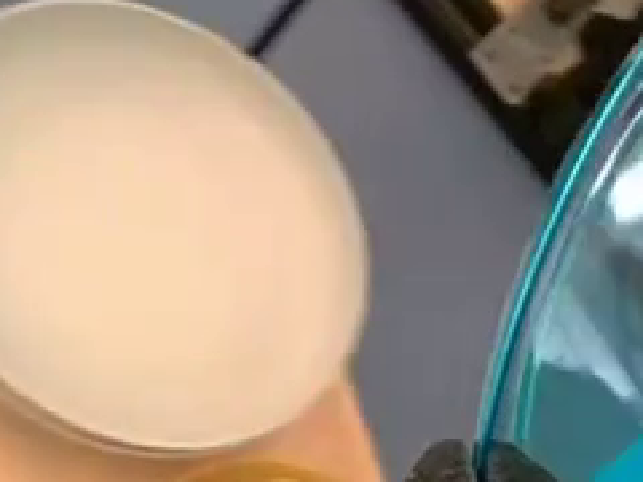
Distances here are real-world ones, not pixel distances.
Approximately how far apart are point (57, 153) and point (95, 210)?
2.6 centimetres

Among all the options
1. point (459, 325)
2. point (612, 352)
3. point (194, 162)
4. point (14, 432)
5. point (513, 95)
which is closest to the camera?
point (612, 352)

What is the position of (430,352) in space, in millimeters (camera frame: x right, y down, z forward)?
(68, 69, 530)

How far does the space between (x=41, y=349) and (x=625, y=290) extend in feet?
0.818

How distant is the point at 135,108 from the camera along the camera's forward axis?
0.387 metres

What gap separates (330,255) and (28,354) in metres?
0.141

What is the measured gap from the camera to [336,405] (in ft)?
1.379

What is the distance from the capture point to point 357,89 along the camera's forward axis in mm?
593

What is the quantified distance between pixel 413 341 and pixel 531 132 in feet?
0.717

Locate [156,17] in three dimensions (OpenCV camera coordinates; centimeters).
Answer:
(-6.9, -9.4, 39.1)

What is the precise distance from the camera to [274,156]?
1.356ft

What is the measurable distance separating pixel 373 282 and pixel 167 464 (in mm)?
203

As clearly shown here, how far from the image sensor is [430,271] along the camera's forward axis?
55.8 centimetres

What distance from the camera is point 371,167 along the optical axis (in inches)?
22.38

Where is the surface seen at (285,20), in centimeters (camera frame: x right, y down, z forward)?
(-2.1, -13.8, 57.1)

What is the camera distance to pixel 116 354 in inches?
13.37

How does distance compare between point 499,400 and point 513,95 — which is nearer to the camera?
point 499,400

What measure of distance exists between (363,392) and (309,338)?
117 mm

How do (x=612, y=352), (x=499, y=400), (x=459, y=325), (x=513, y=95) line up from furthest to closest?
(x=513, y=95), (x=459, y=325), (x=612, y=352), (x=499, y=400)

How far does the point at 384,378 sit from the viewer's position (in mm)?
501

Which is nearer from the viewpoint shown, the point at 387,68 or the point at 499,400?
the point at 499,400

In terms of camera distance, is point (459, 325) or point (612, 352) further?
point (459, 325)

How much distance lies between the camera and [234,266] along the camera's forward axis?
390 mm
